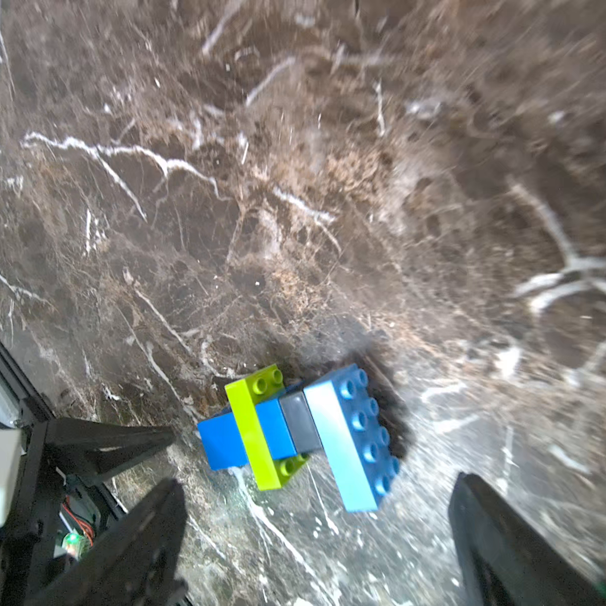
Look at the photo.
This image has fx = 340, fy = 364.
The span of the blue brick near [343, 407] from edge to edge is 3.5 cm.
